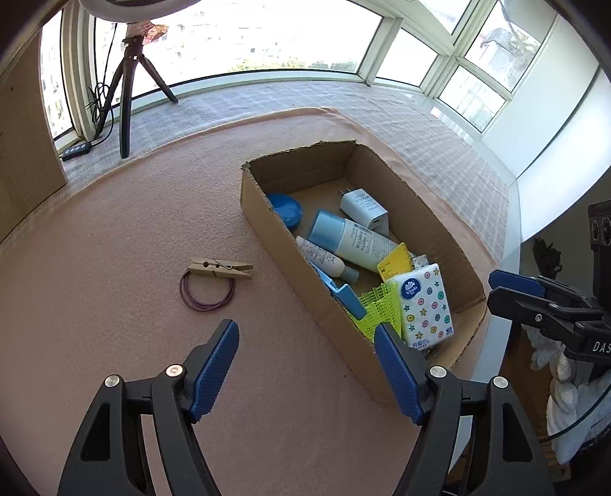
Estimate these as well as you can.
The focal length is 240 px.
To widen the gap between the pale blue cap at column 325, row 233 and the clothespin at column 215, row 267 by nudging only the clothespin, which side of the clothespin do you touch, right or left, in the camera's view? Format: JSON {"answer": "right"}
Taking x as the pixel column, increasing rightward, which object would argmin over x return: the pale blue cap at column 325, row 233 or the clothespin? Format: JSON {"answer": "the clothespin"}
